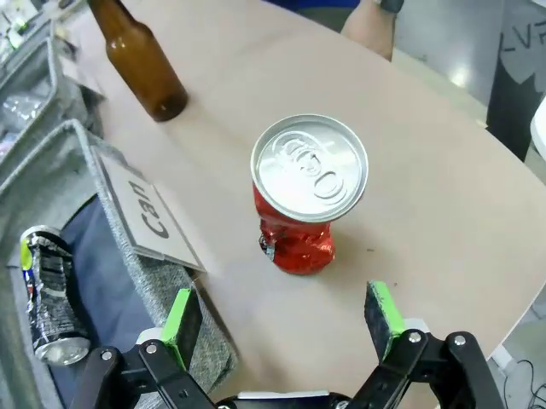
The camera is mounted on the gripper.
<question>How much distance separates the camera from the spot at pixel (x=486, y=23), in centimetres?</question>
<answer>136.0 cm.</answer>
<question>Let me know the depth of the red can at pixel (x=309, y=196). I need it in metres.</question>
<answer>0.129 m or so.</answer>
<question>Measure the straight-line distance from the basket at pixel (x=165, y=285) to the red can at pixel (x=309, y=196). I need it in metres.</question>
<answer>roughly 0.116 m</answer>
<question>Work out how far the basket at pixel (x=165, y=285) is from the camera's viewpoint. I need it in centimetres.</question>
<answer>Maybe 18.8 cm.</answer>
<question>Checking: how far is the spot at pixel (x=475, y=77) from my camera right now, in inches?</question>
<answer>49.3 in or so.</answer>
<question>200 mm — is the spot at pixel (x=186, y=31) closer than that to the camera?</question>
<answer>no</answer>
